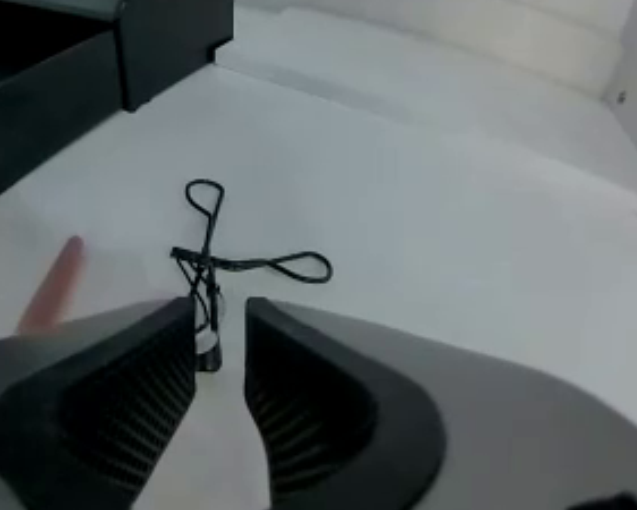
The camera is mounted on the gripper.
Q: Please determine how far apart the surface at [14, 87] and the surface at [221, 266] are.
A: approx 13.6 cm
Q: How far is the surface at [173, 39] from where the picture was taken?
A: About 19.7 cm from the camera.
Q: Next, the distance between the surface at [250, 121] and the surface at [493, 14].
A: Estimated: 32.0 cm.
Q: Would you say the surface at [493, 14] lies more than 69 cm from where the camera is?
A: Nope.
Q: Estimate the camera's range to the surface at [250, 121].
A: Approximately 21.1 cm.
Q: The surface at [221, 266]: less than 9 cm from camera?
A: Nope.
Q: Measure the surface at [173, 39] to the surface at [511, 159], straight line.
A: ~26.0 cm
